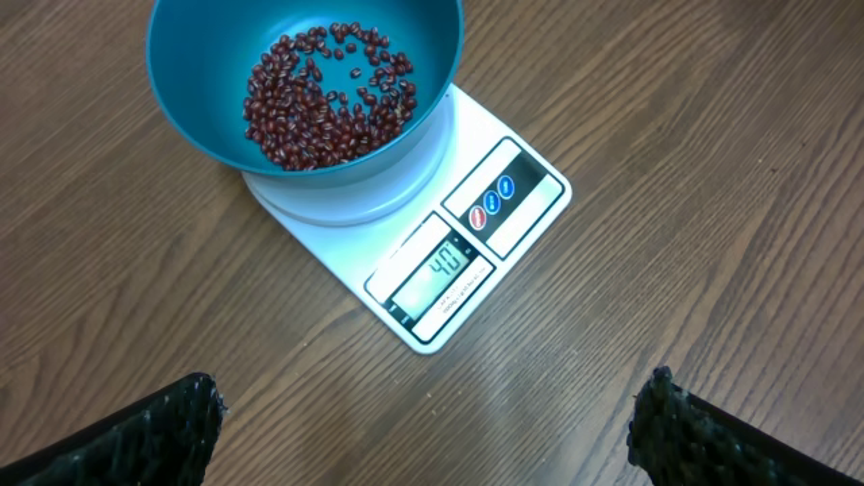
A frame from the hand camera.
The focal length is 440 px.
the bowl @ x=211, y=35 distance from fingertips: 0.271 m
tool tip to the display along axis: 0.173 m
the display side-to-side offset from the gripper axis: 0.003 m right
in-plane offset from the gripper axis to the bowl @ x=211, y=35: 0.136 m left and 0.070 m up
